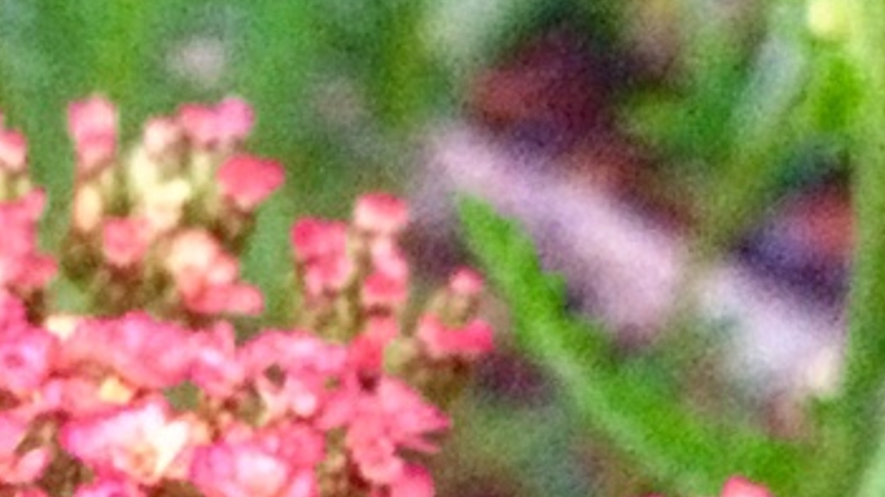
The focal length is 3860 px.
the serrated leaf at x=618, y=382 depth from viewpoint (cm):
19
